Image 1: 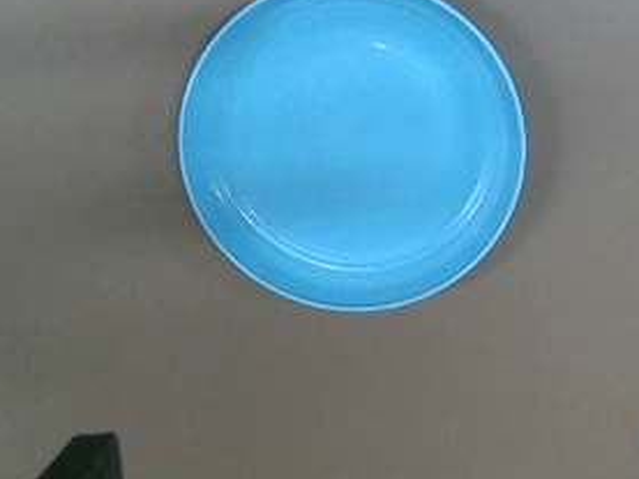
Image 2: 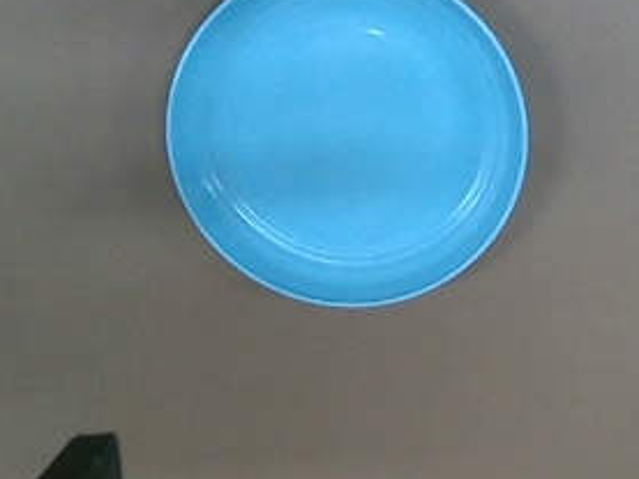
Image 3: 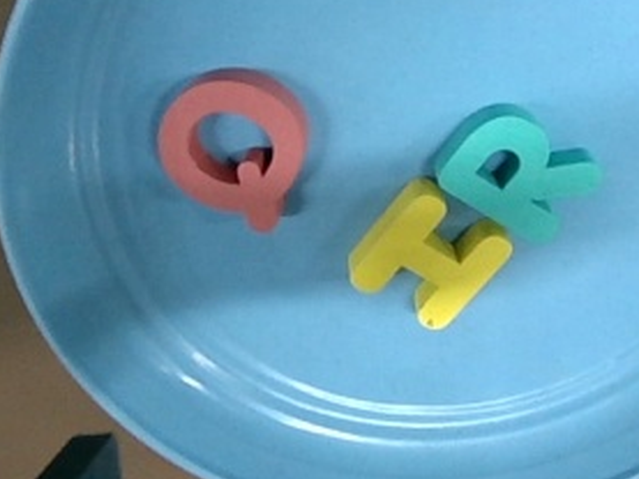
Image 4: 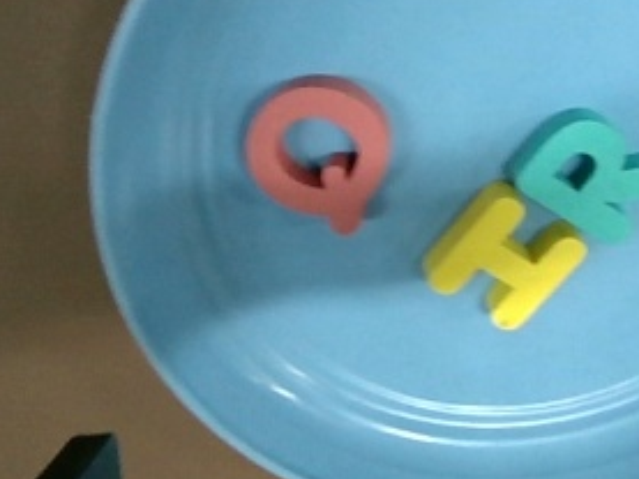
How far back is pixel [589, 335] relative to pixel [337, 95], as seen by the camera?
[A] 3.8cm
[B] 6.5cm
A
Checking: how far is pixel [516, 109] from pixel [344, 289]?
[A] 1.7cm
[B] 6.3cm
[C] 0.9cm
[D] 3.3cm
B
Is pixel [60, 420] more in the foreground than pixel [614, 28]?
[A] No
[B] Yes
A
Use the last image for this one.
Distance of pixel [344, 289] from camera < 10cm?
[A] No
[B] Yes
A
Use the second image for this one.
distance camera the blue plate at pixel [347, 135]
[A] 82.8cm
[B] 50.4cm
B
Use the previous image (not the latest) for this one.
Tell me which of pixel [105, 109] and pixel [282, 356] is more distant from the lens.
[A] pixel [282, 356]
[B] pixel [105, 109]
A
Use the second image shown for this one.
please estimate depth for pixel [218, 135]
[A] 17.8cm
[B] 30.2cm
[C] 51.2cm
C
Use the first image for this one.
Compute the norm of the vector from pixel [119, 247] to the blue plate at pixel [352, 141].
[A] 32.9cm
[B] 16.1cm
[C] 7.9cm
B
